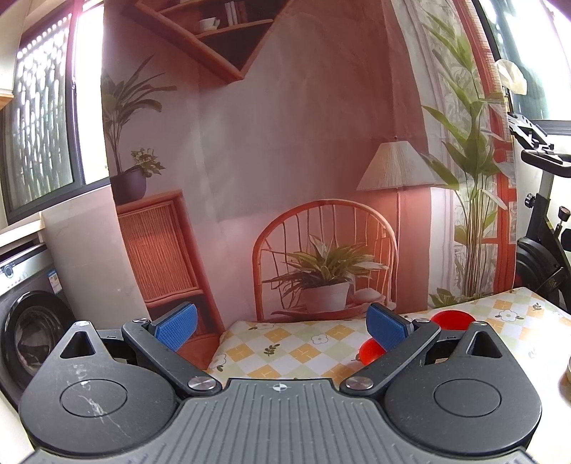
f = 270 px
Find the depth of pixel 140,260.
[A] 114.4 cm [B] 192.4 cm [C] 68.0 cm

C

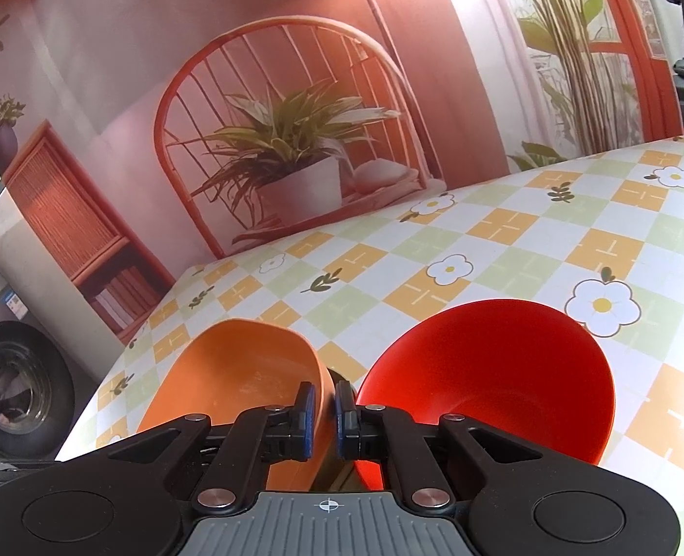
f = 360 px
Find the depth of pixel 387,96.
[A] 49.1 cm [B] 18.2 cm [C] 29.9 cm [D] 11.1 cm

A

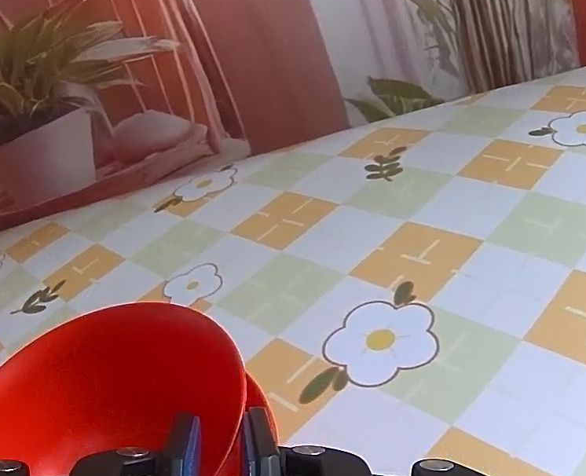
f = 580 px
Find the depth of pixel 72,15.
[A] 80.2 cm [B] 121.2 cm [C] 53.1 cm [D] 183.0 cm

C

